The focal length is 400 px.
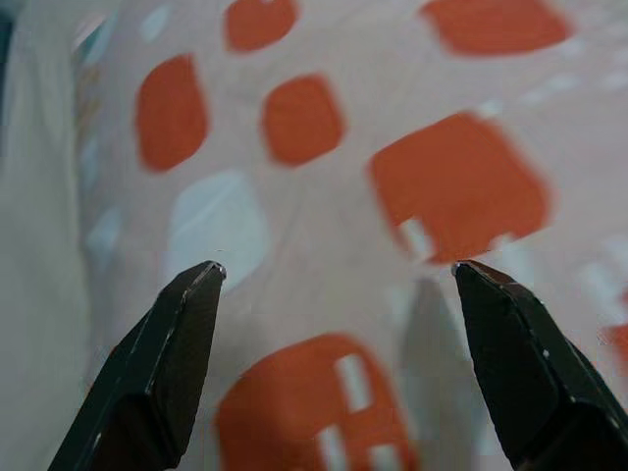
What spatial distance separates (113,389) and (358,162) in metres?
0.129

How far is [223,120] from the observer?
21.0 cm

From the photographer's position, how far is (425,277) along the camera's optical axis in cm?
14.2

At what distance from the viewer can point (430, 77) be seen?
0.174 meters

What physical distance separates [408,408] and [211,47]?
225 millimetres

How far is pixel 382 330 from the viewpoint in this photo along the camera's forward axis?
0.140m

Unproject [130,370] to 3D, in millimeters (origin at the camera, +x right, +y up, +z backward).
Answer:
(-32, -23, -68)

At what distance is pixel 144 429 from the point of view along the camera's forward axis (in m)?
0.068

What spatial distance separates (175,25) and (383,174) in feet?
0.644

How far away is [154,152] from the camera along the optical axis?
0.222 metres

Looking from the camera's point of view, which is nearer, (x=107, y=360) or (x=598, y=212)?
(x=107, y=360)

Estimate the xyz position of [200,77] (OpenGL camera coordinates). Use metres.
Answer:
(-0.069, 0.094, -0.232)

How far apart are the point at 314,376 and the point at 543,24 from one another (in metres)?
0.176

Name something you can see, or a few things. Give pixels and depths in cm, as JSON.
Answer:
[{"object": "pillow fabric", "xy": [294, 195], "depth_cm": 17.4}]

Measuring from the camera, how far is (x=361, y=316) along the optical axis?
0.471 ft

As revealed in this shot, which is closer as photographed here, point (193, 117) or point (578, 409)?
point (578, 409)

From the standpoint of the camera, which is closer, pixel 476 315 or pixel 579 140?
pixel 476 315

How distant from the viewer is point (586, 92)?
0.498 ft
